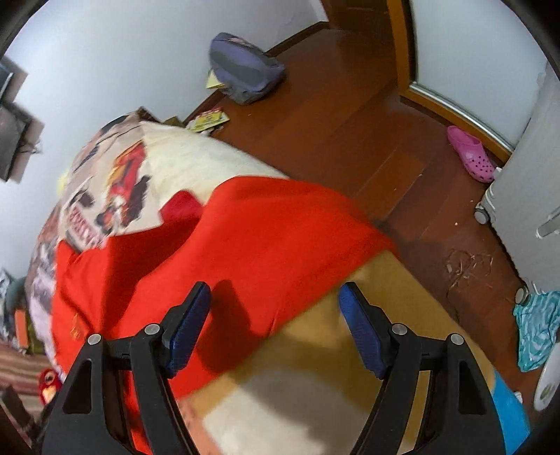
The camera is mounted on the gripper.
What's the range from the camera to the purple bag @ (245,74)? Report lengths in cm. 87.4 centimetres
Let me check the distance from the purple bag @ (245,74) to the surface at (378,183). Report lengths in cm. 85.1 centimetres
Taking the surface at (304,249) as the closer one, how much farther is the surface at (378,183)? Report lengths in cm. 48.4 centimetres
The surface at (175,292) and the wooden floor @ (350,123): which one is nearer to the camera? The surface at (175,292)
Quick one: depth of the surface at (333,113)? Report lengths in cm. 76.7 centimetres
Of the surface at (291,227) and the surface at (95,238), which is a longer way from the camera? The surface at (95,238)
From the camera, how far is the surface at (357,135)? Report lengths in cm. 68.9 centimetres
